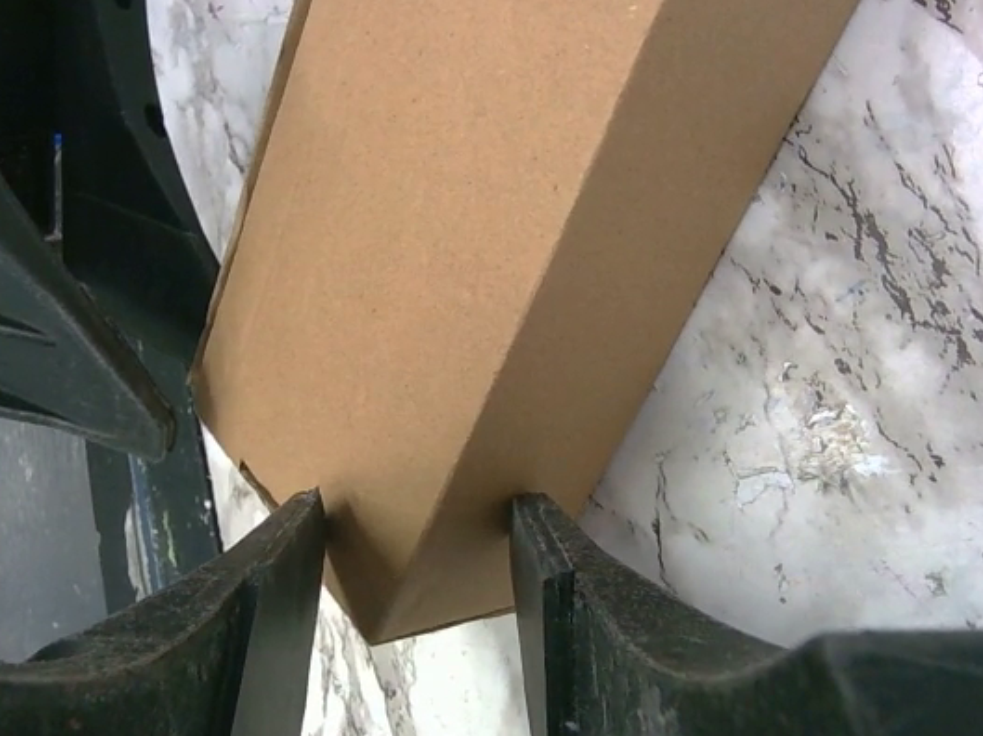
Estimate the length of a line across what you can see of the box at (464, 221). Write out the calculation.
Real span ≈ 10.5 cm
Opposite edges: (267, 116), (675, 334)
Span in the image = √((675 − 267)² + (334 − 116)²) = 463 px
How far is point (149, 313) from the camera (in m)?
0.214
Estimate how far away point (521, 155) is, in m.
0.116
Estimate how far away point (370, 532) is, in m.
0.142
